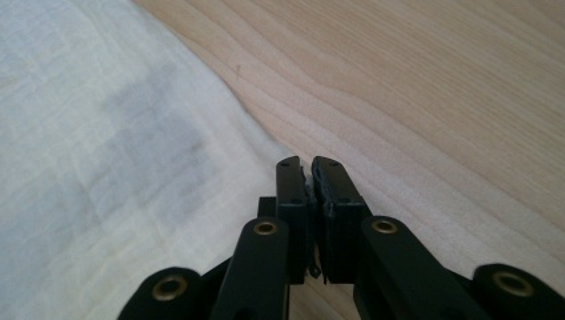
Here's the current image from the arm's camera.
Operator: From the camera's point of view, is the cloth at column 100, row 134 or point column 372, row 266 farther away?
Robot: cloth at column 100, row 134
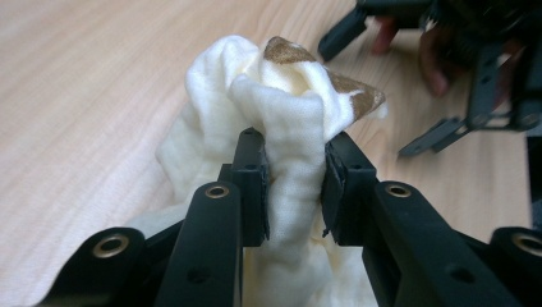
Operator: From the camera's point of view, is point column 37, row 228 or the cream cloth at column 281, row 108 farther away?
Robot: point column 37, row 228
